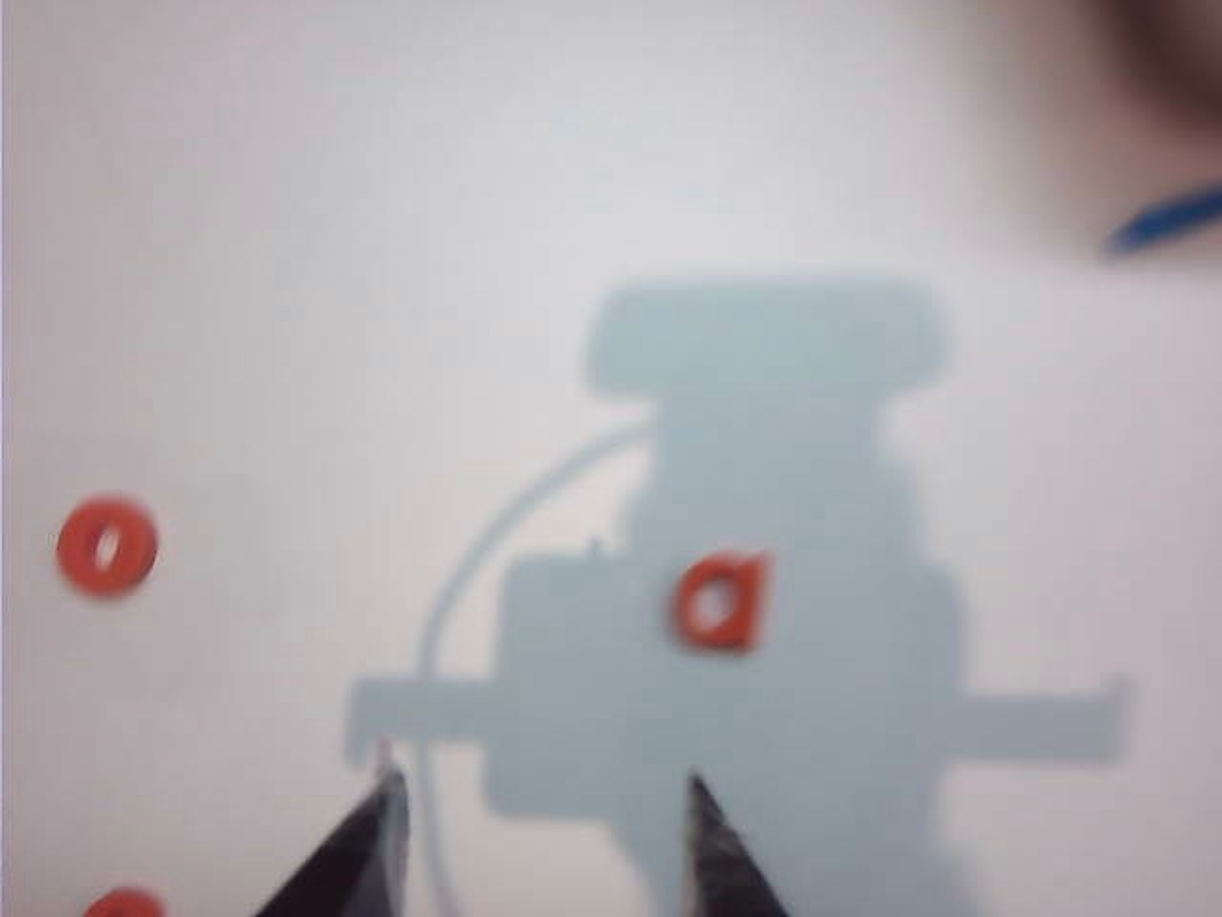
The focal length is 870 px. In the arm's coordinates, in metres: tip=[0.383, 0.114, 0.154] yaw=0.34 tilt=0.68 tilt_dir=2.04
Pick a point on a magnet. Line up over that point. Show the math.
Magnet: pixel (104, 514)
Going straight down, the gripper lands at: (643, 664)
Gap right in the image ~ -0.141 m
Gap up in the image ~ 0.035 m
Image right, in the arm's axes = (cos(yaw), sin(yaw)) = (cos(0.34), sin(0.34)) = (0.943, 0.333)
Image up, in the arm's axes = (-sin(yaw), cos(yaw)) = (-0.333, 0.943)
Move = gap right * image right + gap up * image up = -0.141 * (0.943, 0.333) + 0.035 * (-0.333, 0.943) = (-0.145, -0.014) m
Target = tip + move = (0.383, 0.114) + (-0.145, -0.014) = (0.238, 0.100) m
Distance to move = sqrt((-0.145)**2 + (-0.014)**2) = 0.146 m
Already lined up (within 0.02 m)? 0.146 >= 0.02, so no
